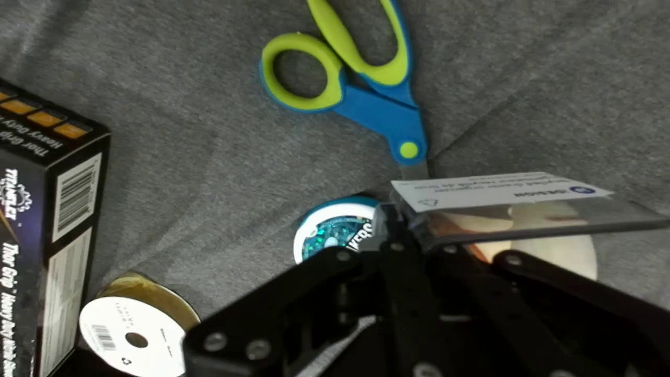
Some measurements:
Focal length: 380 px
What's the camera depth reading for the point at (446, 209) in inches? 6 inches or so.
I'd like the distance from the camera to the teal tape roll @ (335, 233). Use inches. The depth is 10 inches.
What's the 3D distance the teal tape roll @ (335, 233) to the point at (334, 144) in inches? My estimate is 2 inches.
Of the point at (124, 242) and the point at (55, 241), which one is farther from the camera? The point at (124, 242), I'd say.
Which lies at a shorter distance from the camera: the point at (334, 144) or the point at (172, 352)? The point at (334, 144) is closest.
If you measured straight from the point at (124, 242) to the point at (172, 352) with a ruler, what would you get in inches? Best guess: 4 inches.
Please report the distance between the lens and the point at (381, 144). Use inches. The point at (381, 144) sits about 9 inches away.
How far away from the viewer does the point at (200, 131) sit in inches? Maybe 10 inches.
